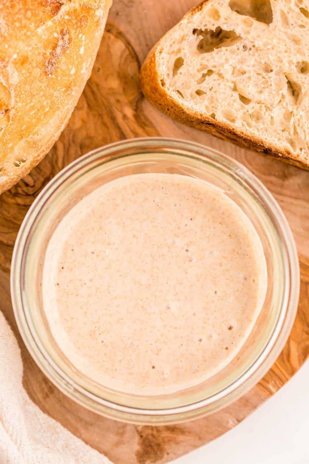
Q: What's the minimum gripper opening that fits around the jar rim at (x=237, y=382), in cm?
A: 10.3
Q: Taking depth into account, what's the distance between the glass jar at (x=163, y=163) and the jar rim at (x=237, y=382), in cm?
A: 8.4
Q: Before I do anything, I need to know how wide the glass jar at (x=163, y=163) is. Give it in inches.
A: 4.1
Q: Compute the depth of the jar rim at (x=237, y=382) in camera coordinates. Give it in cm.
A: 29.6
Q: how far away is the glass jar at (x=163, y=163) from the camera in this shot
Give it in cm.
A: 30.3
